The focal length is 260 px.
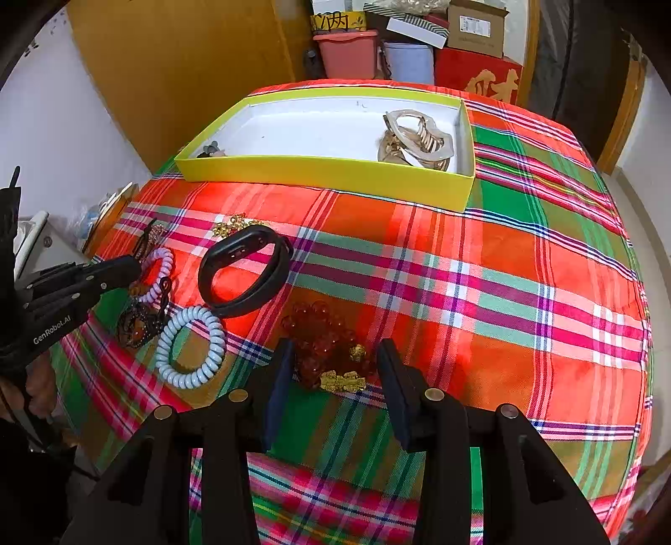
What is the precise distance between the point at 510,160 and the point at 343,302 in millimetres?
218

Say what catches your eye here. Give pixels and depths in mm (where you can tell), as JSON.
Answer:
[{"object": "red bead bracelet", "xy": [323, 336]}, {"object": "counter", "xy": [503, 294], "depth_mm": 132}, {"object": "gold charm", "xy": [342, 382], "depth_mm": 113}]

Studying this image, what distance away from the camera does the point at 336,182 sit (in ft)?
0.601

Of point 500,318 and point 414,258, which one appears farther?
point 414,258

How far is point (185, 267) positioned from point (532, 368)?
246 mm

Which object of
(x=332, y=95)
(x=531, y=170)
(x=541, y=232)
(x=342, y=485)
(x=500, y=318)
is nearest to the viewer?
(x=342, y=485)

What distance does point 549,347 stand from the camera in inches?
4.34

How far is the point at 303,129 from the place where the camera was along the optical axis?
249mm

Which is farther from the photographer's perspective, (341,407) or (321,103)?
(321,103)

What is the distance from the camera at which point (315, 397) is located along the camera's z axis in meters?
0.122

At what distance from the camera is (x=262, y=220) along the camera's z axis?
18.7cm

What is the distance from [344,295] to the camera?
0.147 metres

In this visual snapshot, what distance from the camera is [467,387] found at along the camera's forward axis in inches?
4.40

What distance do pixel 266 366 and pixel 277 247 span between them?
0.263ft

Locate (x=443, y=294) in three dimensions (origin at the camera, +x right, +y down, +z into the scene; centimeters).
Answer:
(6.2, 0.7, 13.9)

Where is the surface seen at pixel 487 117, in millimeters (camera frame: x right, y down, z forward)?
(194, -208, 235)

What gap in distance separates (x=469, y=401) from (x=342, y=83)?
43.5cm

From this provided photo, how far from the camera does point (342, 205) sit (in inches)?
7.18
